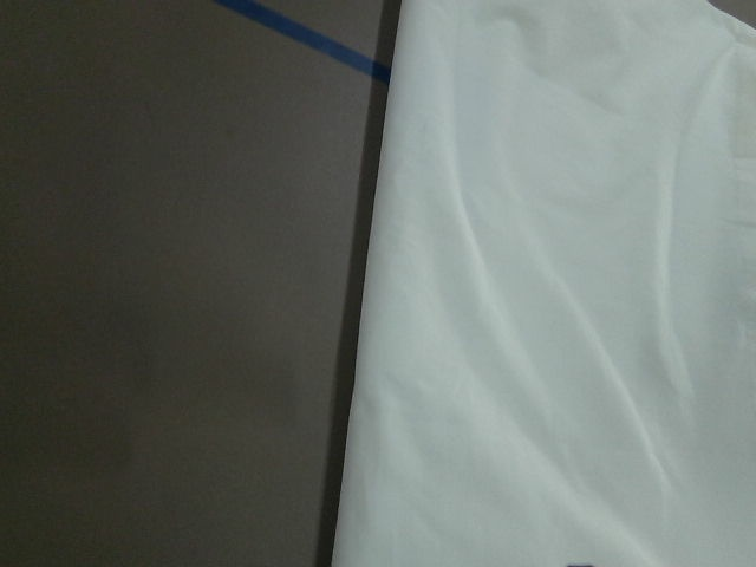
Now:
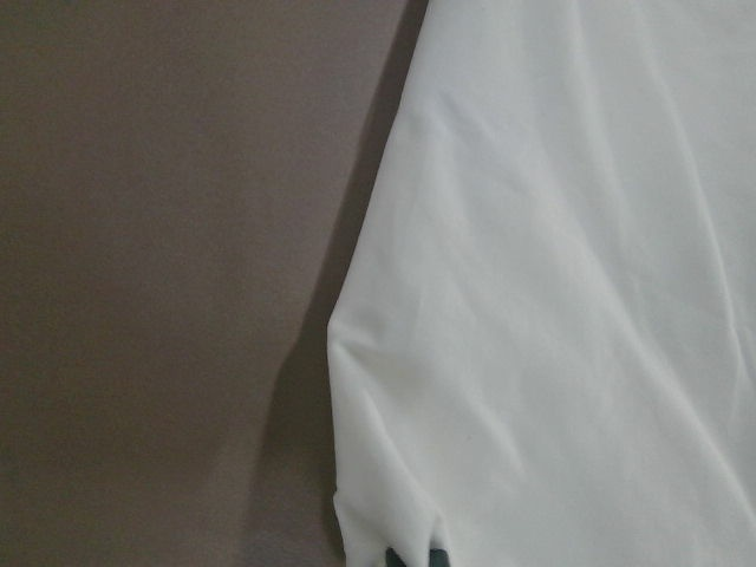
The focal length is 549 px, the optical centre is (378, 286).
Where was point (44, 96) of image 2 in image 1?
[103, 507]
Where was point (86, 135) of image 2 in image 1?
[138, 522]
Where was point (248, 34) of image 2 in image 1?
[233, 393]
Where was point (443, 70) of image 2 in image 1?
[381, 353]
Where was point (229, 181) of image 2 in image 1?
[244, 511]
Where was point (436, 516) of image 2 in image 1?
out of view
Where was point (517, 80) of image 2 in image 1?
[439, 333]
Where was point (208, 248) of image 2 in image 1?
out of view
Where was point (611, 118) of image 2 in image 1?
[518, 330]
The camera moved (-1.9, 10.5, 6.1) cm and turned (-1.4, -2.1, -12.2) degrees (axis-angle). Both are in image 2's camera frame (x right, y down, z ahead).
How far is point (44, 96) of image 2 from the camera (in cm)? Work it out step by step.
Match in image 1: (103, 507)
Lens distortion: small
Corrected for the turn = (103, 507) rotated by (1.4, 2.1, 12.2) degrees = (92, 429)
Parallax in y = 429 - 96 = 333 px
Pixels from centre = 429 - 286 = 143 px
Depth = (focal length * move down - pixels from centre * move ahead) / parallax = (549 * 10.5 - 143 * 6.1) / 333 = (5764.5 - 872.3) / 333 = 4892.2 / 333 = 14.7 cm
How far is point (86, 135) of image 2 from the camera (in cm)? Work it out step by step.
Match in image 1: (138, 522)
Lens distortion: small
Corrected for the turn = (138, 522) rotated by (1.4, 2.1, 12.2) degrees = (122, 450)
Parallax in y = 450 - 135 = 315 px
Pixels from centre = 450 - 286 = 164 px
Depth = (focal length * move down - pixels from centre * move ahead) / parallax = (549 * 10.5 - 164 * 6.1) / 315 = (5764.5 - 1000.4) / 315 = 4764.1 / 315 = 15.1 cm
